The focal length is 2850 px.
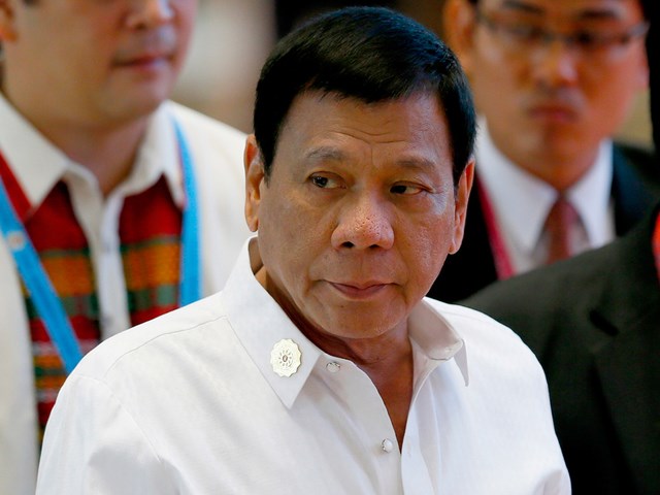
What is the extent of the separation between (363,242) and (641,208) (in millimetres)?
4425

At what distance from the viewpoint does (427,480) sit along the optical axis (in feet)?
14.5

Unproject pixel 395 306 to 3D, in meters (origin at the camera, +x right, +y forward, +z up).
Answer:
(0.10, 4.36, -0.09)

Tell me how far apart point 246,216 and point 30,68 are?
231 cm

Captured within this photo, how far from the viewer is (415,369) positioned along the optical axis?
15.5 ft

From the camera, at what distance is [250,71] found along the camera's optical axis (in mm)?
16891

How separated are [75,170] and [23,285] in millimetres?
482

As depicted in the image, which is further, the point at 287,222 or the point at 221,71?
the point at 221,71

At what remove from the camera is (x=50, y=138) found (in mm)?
6898

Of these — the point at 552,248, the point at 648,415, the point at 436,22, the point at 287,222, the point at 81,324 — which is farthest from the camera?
the point at 436,22

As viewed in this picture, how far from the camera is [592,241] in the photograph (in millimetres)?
8266

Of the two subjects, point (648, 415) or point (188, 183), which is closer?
point (648, 415)

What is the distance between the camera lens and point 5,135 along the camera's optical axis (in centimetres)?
681

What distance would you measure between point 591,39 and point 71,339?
2.11 metres

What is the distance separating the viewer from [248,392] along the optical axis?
14.2ft

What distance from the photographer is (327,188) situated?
4.25m

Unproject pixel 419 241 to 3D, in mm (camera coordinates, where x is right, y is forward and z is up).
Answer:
(136, 4355, 9)

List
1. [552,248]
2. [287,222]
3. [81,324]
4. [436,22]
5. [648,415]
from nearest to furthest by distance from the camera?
[287,222] → [648,415] → [81,324] → [552,248] → [436,22]

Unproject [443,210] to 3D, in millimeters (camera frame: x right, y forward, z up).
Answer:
(177, 4437, 57)

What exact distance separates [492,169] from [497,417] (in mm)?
3476

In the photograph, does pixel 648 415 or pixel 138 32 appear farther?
pixel 138 32

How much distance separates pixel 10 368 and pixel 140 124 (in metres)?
1.04

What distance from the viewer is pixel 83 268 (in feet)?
22.1
